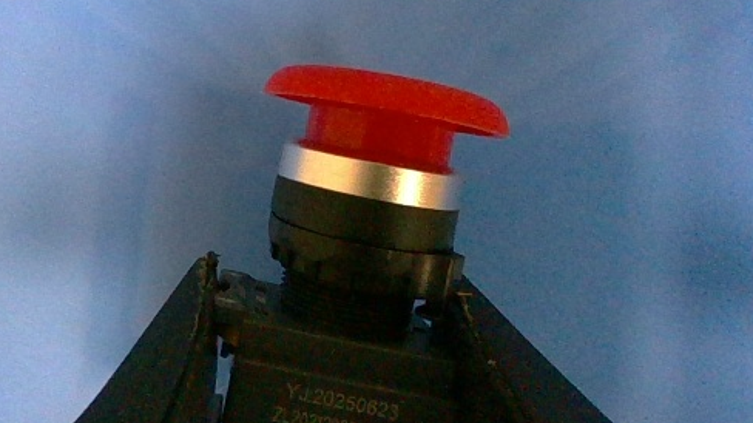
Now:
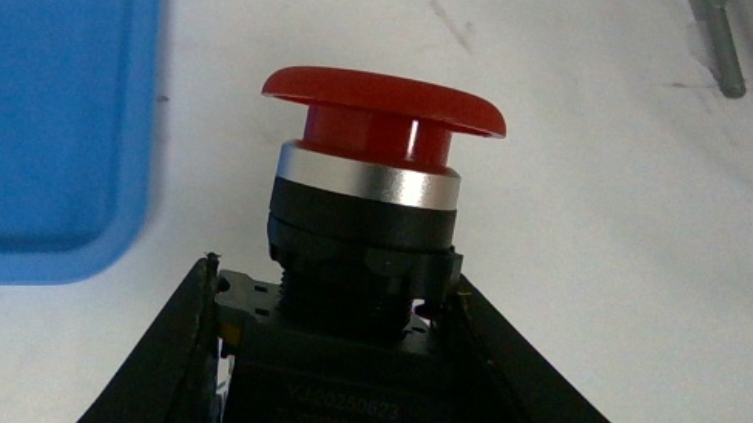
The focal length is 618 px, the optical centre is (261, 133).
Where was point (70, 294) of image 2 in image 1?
out of view
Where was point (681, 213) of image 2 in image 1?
out of view
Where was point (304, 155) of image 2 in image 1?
moved
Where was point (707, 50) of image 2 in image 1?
out of view
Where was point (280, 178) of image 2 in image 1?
on the gripper
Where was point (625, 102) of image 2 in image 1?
out of view
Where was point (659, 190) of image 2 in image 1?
out of view
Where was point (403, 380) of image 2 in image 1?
on the gripper
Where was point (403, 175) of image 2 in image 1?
moved
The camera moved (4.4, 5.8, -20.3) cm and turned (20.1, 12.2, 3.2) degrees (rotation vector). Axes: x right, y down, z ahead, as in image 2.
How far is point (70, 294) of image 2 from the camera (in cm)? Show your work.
Same point in image 1: out of view, so can't triangulate
Depth by eye: about 28.5 cm
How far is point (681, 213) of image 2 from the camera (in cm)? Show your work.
Same point in image 1: out of view, so can't triangulate
Depth by eye: about 32.8 cm
